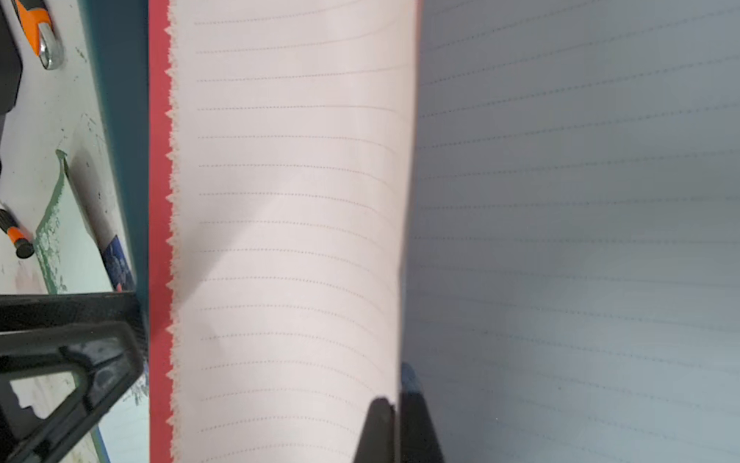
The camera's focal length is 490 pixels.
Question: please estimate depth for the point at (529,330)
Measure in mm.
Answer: It's roughly 149 mm from the lens.

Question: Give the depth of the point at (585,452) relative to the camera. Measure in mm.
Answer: Close to 147 mm.

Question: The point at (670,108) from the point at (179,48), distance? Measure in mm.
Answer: It comes to 145 mm.

